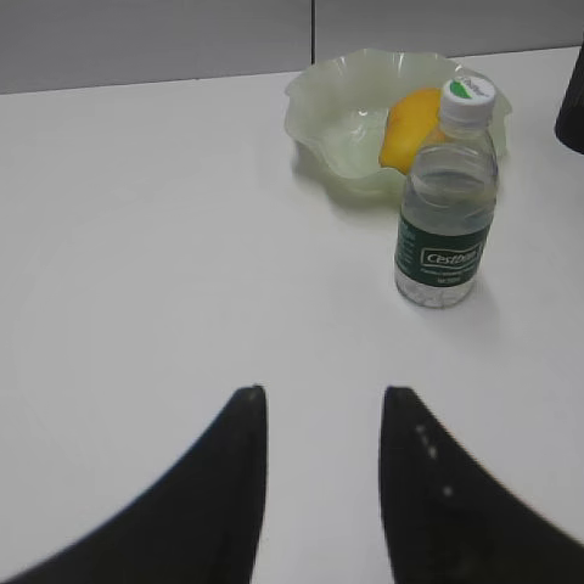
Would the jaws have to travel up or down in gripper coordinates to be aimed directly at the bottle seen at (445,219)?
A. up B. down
B.

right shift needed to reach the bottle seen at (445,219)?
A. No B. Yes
B.

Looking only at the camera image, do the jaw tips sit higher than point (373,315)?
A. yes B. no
B.

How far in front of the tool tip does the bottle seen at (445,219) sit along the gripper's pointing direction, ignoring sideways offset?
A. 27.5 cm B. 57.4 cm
A.

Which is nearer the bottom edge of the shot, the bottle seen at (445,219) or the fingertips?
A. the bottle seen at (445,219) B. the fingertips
B.

